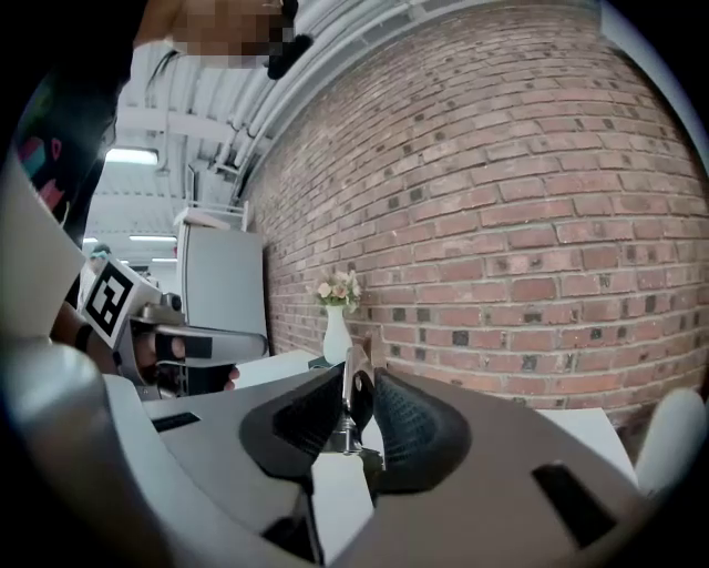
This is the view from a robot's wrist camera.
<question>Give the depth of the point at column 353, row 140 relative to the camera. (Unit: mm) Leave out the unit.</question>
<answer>631</answer>
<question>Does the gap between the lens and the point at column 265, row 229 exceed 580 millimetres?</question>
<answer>yes</answer>
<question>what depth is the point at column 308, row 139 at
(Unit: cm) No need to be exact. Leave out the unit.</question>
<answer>89</answer>
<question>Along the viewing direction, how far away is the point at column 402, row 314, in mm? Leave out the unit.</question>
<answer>513</answer>
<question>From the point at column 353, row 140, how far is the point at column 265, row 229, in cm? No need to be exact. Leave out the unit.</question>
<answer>105</answer>
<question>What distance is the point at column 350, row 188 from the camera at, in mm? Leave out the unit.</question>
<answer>647</answer>
